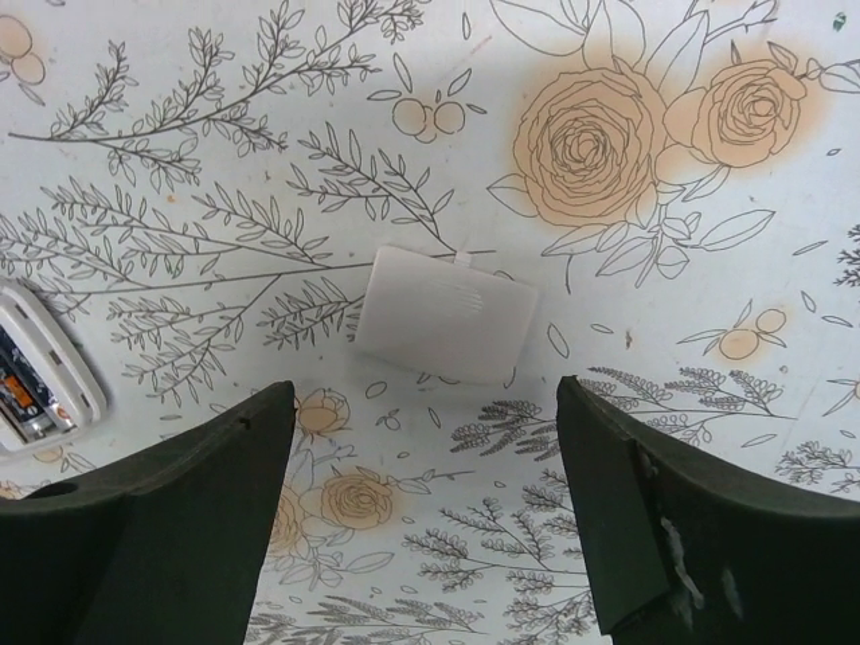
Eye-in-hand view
Give the lateral move that would center the gripper on the battery at 10,350.
I'd say 12.7 cm to the left.
What's the approach-axis offset to the battery at 10,350 from the fingertips?
1.5 cm ahead.
